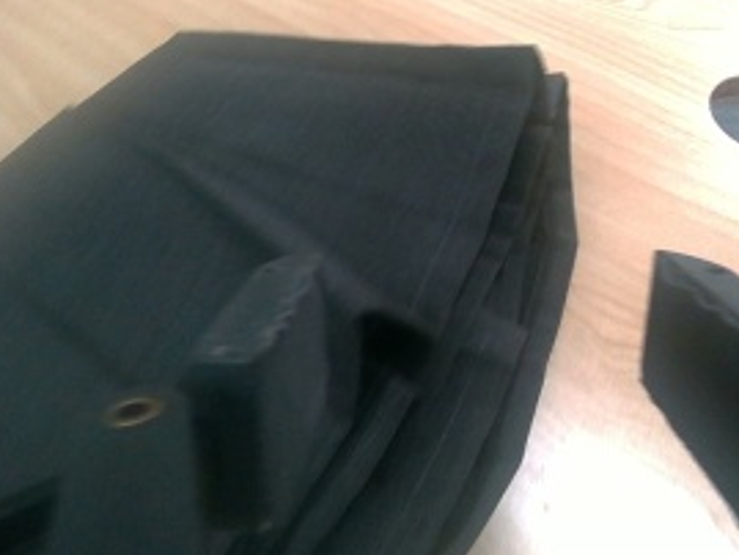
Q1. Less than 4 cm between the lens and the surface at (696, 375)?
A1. nope

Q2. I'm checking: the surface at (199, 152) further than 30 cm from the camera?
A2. nope

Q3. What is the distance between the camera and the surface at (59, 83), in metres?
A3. Looking through the camera, the surface at (59, 83) is about 0.302 m away.

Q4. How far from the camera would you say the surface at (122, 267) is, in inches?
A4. The distance from the camera to the surface at (122, 267) is 8.8 in.

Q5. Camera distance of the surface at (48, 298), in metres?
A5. From the lens, the surface at (48, 298) is about 0.223 m away.

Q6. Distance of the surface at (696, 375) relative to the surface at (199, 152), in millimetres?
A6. Going straight from the surface at (199, 152) to the surface at (696, 375) covers 211 mm.

